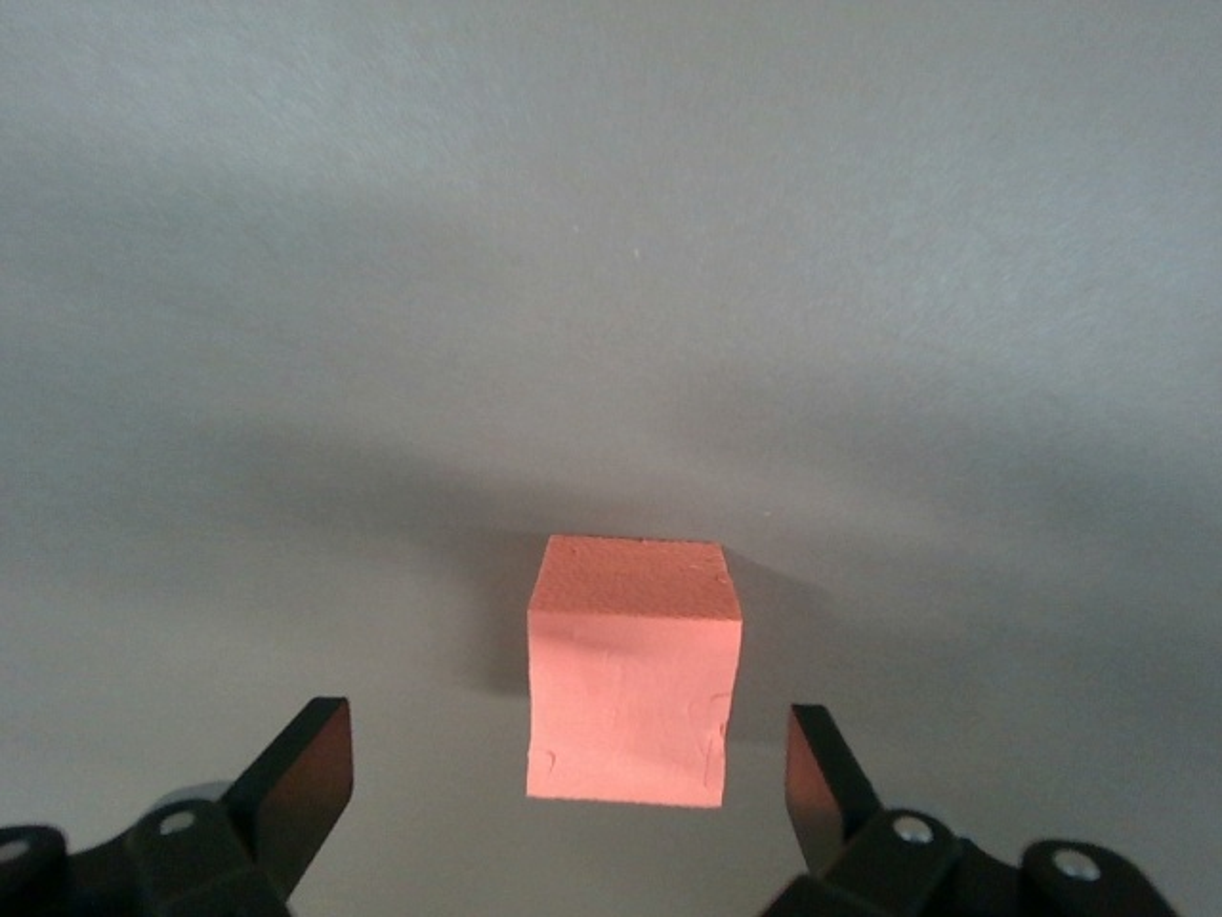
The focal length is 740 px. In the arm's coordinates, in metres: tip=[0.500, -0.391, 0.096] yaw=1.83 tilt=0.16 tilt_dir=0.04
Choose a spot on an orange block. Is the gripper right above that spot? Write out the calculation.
Orange block: pixel (631, 669)
Where the gripper would land: (585, 649)
Error right in the picture ≈ 0.013 m
Error up in the picture ≈ -0.006 m
Picture right, in the arm's axes = (cos(yaw), sin(yaw)) = (cos(1.83), sin(1.83)) = (-0.256, 0.967)
Picture up, in the arm's axes = (-sin(yaw), cos(yaw)) = (-0.967, -0.256)
Move = error right × picture right + error up × picture up = 0.013 × (-0.256, 0.967) + (-0.006) × (-0.967, -0.256) = (0.002, 0.014) m
New position = tip + move = (0.500, -0.391) + (0.002, 0.014) = (0.502, -0.377) m
Length of the move = √(0.002² + 0.014²) = 0.014 m
Lined up (within 0.02 m)? 0.014 < 0.02, so yes
